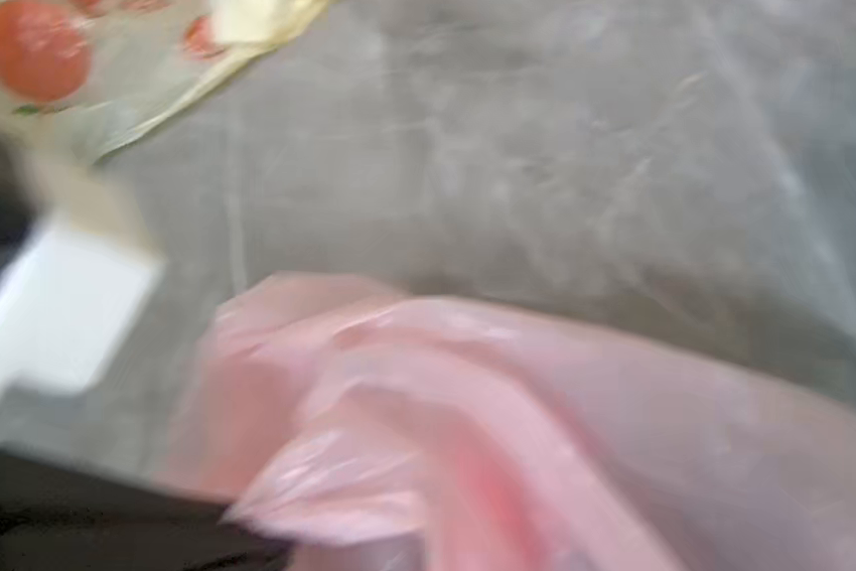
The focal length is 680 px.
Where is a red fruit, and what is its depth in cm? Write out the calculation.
Location: (36, 54)
Endpoints: (20, 96), (54, 4)
Apparent size = sqrt((54 - 20)**2 + (96 - 4)**2) = 98 px
Physical size ~ 5.6 cm
Distance from the camera = focal length * physical size / apparent size = 680 * 5.6 / 98 = 38.9 cm
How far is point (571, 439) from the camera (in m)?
0.202
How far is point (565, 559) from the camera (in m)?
0.198
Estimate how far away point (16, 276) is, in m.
0.099
